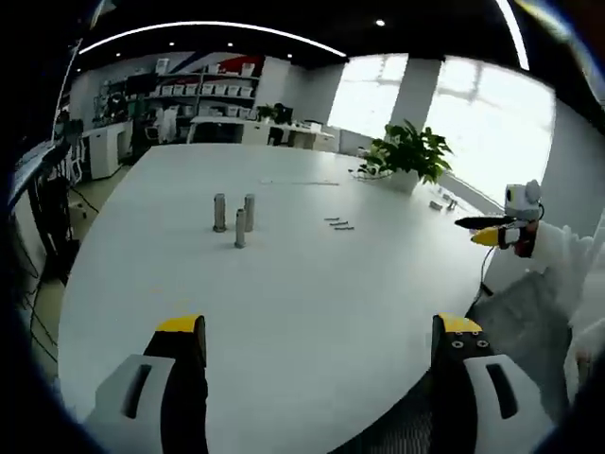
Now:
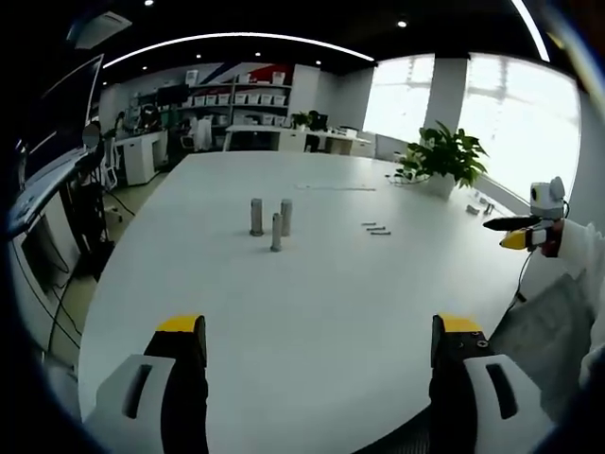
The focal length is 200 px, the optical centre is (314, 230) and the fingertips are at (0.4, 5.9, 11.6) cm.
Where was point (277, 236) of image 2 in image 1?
[241, 232]
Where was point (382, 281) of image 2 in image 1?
[347, 277]
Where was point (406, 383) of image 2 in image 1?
[387, 375]
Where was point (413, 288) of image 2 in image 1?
[379, 284]
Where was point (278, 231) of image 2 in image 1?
[242, 227]
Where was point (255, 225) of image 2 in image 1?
[218, 221]
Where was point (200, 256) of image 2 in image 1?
[167, 254]
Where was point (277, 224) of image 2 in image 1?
[241, 220]
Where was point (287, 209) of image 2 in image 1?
[250, 204]
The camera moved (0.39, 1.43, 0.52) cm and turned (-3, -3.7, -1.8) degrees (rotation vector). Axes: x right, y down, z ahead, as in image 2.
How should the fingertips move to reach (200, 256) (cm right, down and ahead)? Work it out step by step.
Same point in image 1: (167, 254)
Lens distortion: too large to triangulate
Estimated depth ≈ 27.8 cm
Right of the camera ≈ -18.1 cm
Down from the camera ≈ 4.1 cm
From the fingertips = (right, down, depth) - fingertips = (-18.1, 4.1, 27.8) - (0.4, 5.9, 11.6) = (-18.5, -1.8, 16.2) cm
Between the fingers? no
